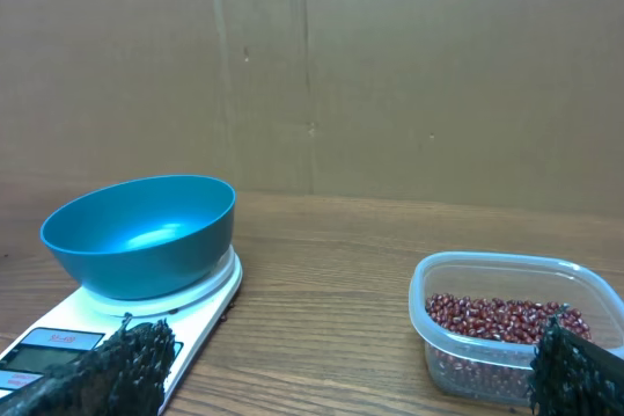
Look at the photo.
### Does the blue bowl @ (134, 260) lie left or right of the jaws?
Left.

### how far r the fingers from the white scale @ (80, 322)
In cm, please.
34.9 cm.

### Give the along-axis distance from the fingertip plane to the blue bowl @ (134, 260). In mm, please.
180 mm.

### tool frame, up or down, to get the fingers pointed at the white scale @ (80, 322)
Down.

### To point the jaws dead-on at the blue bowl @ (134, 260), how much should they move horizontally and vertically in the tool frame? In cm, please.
17.8 cm left and 9.2 cm down.

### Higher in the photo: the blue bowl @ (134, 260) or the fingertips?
The blue bowl @ (134, 260).

